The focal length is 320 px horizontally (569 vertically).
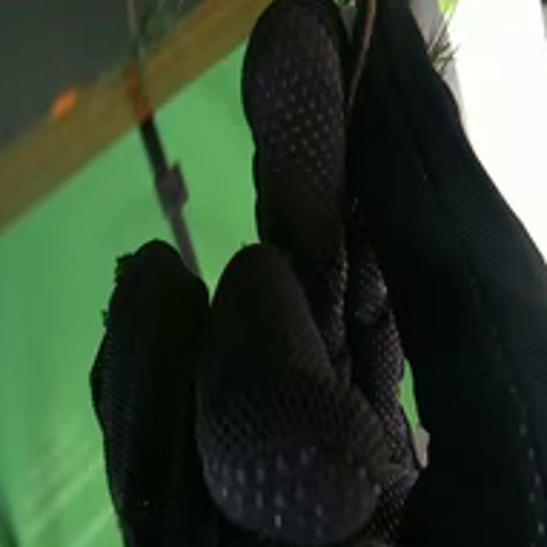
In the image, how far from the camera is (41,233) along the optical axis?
1.02m

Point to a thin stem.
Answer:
[368, 30]

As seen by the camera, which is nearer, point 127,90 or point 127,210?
point 127,90

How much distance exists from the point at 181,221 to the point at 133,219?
0.78 metres

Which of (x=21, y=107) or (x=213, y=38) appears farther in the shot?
(x=213, y=38)

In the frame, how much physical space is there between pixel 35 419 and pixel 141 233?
0.52m

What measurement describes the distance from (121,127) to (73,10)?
17.7cm

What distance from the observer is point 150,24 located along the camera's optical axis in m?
0.26

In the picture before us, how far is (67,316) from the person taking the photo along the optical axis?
109.7 centimetres

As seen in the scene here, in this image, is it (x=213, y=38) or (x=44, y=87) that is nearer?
(x=44, y=87)

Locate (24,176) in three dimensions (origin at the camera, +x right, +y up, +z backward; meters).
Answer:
(-0.233, 0.051, -0.302)

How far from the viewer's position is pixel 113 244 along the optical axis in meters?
1.09

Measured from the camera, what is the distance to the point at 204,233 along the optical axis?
1217 mm

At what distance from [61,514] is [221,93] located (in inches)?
40.77

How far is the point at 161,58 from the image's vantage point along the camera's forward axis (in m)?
0.31

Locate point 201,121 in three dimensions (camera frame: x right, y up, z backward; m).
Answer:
(-0.266, 0.316, -1.206)

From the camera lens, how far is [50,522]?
1123 millimetres

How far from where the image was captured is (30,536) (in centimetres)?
110.6
